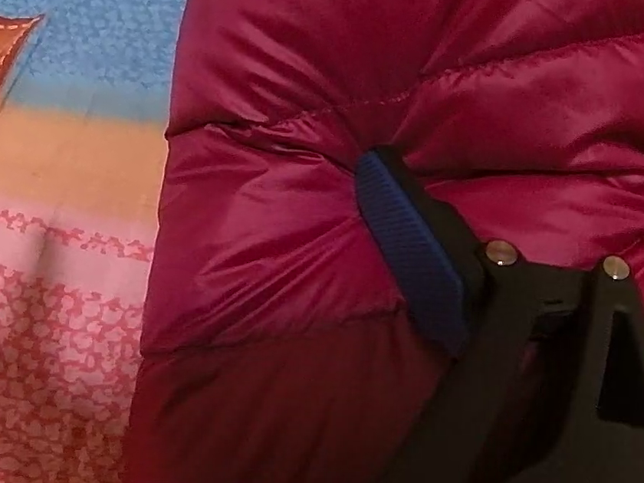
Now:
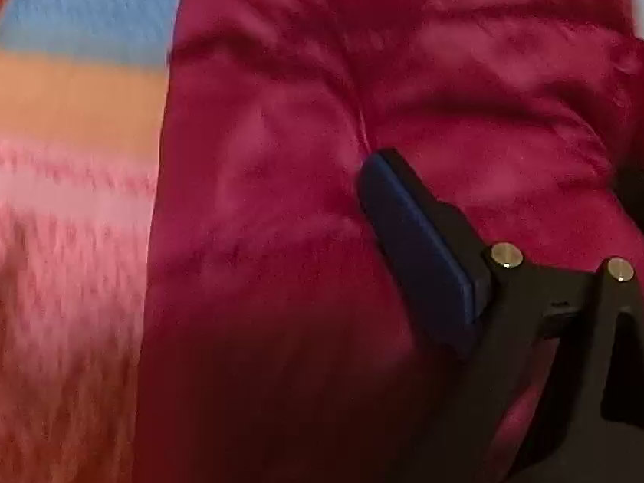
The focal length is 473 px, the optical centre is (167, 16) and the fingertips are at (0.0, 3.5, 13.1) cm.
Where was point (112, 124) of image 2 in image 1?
[124, 187]
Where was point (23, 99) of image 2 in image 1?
[35, 157]
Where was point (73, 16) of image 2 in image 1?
[89, 65]
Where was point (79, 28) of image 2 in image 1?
[94, 78]
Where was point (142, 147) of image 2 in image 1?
[155, 214]
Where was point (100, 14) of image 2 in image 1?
[116, 61]
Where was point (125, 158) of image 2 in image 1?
[137, 226]
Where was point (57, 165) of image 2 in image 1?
[67, 234]
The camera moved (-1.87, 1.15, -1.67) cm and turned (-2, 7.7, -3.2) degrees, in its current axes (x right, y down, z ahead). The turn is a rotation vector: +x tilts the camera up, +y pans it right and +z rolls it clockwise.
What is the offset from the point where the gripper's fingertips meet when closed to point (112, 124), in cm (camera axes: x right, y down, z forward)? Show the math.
Match in image 1: (124, 187)
Lens distortion: small
Without the rotation = (124, 187) rotated by (2, -7.7, 3.2) degrees = (50, 168)
Parallax in x = 50 - 112 = -62 px
Pixels from centre = 50 - 167 = -117 px
Depth = (focal length * move right - pixels from centre * move ahead) / parallax = (473 * (-1.87) - (-117) * (-1.67)) / (-62) = (-884.51 - 195.39) / (-62) = -1079.9 / (-62) = 17.4 cm
Right of the camera = (x - centre x) * depth / focal length = (112 - 167) * 17.4 / 473 = -2.0 cm
Down from the camera = (y - centre y) * depth / focal length = (124 - 16) * 17.4 / 473 = 4.0 cm
Offset = (right, down, depth) - fingertips = (-2.0, 4.0, 17.4) - (0.0, 3.5, 13.1) = (-2.0, 0.5, 4.3) cm
Between the fingers? no
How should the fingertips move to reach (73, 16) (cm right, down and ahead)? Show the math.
Match in image 1: (89, 65)
Lens distortion: small
Without the rotation = (89, 65) rotated by (2, -7.7, 3.2) degrees = (20, 43)
Parallax in x = 20 - 73 = -53 px
Pixels from centre = 20 - 167 = -147 px
Depth = (focal length * move right - pixels from centre * move ahead) / parallax = (473 * (-1.87) - (-147) * (-1.67)) / (-53) = (-884.51 - 245.49) / (-53) = -1130 / (-53) = 21.3 cm
Right of the camera = (x - centre x) * depth / focal length = (73 - 167) * 21.3 / 473 = -4.2 cm
Down from the camera = (y - centre y) * depth / focal length = (16 - 16) * 21.3 / 473 = 0.0 cm
Offset = (right, down, depth) - fingertips = (-4.2, 0.0, 21.3) - (0.0, 3.5, 13.1) = (-4.2, -3.5, 8.2) cm
Between the fingers? no
